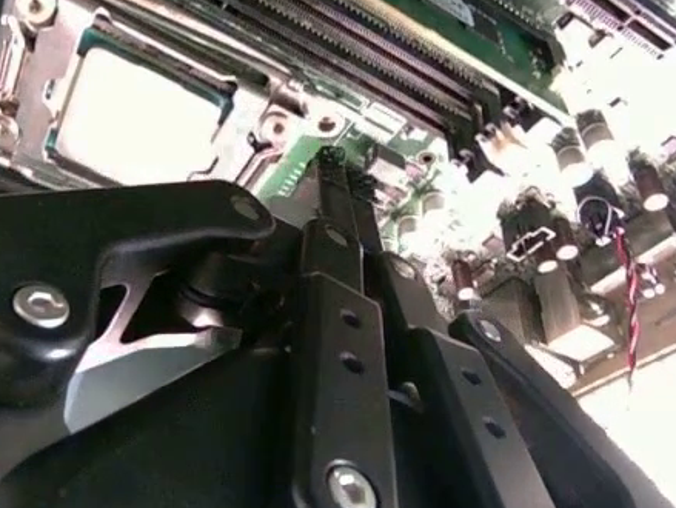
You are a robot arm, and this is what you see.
From where this photo was taken, how far away is the surface at (450, 243)? Roughly is fine.
Estimated at 210 mm.

please estimate depth for the surface at (199, 259)
Roughly is fine.
It's 107 mm away.

Estimate the distance between the camera and the surface at (57, 294). Roughly is fine.
Maybe 72 mm.

How far is the surface at (450, 243) from the surface at (491, 237)? Roughly is fine.
Roughly 13 mm in a straight line.

Find the distance between the surface at (575, 43) and the camera. Roughly is fine.
I'd say 154 mm.

Tell me how far it is between the surface at (347, 183) and the surface at (575, 43). Roughly is fine.
It comes to 66 mm.

From the camera, how far is the surface at (616, 207)? Roughly is fine.
About 185 mm from the camera.

Guess how far the surface at (347, 183) is from the lens. Roughly is fine.
Estimated at 151 mm.

